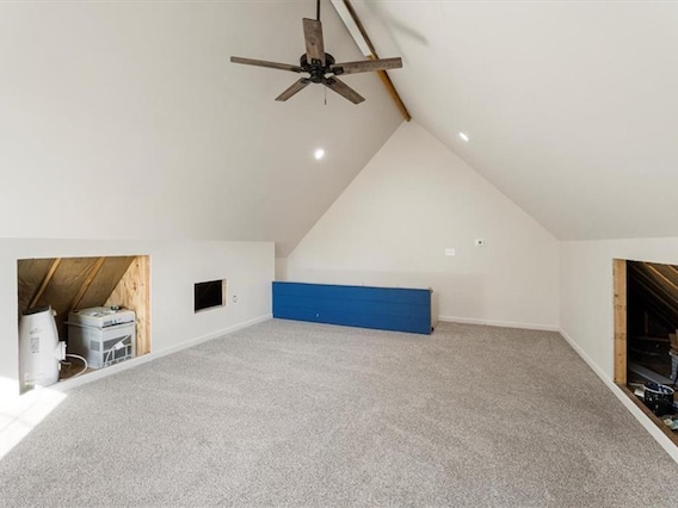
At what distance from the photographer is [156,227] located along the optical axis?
3.80 m

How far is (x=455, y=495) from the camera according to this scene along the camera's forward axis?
1.93m

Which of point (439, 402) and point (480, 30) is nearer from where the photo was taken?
point (480, 30)

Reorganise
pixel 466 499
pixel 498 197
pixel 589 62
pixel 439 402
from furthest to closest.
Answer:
pixel 498 197 > pixel 439 402 > pixel 466 499 > pixel 589 62

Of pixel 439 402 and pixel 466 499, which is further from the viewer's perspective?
pixel 439 402

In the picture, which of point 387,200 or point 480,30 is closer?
point 480,30

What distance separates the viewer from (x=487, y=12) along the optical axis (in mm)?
1752

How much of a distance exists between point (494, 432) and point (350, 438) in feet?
3.41

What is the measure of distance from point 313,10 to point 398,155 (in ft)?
11.6

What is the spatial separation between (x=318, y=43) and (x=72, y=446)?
10.4 ft

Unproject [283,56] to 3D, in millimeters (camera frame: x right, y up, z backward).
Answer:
(-507, 1799, -3211)

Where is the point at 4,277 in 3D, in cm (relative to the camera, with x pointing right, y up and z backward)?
(-271, -19, -280)

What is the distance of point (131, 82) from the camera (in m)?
2.33

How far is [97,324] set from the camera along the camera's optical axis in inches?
146

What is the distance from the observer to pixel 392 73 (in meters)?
4.27

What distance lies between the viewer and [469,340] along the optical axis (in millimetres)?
5002

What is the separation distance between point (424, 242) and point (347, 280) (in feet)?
5.21

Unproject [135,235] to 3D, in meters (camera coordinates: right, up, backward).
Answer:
(-2.16, 0.20, -3.71)

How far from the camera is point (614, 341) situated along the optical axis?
3.33 m

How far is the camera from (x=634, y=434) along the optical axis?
100 inches

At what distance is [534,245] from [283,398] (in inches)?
181

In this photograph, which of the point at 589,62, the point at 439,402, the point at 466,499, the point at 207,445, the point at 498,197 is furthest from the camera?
the point at 498,197

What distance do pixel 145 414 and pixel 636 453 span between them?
3.48 meters
